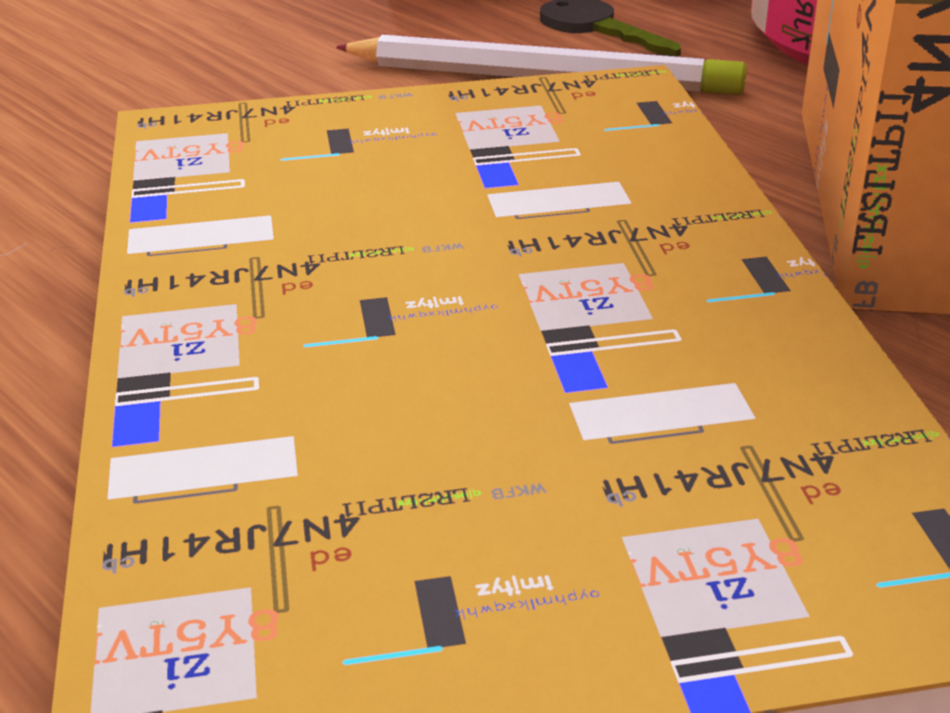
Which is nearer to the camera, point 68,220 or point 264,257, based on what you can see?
point 264,257

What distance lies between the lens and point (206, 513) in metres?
0.20

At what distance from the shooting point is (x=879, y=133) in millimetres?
246

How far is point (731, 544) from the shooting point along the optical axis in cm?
19.2

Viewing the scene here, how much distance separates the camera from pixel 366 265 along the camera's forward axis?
0.26 metres

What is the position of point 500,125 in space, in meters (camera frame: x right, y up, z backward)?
(0.006, 0.055, -0.309)

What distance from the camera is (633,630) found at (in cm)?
17.8

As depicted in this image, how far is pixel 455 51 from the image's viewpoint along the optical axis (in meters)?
0.37

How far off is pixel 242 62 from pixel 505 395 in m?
0.20

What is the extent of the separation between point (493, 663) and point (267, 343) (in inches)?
3.37

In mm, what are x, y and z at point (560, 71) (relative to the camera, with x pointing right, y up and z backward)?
(24, 79, -363)

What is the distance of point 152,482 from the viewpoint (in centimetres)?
20.5

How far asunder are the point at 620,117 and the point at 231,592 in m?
0.17

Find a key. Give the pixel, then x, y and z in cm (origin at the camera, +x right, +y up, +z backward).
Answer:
[601, 23], at (3.8, 10.1, -39.5)

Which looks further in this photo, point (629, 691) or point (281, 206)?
point (281, 206)

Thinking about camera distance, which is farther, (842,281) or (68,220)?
(68,220)

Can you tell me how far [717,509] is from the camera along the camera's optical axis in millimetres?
198

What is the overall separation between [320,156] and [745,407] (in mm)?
125
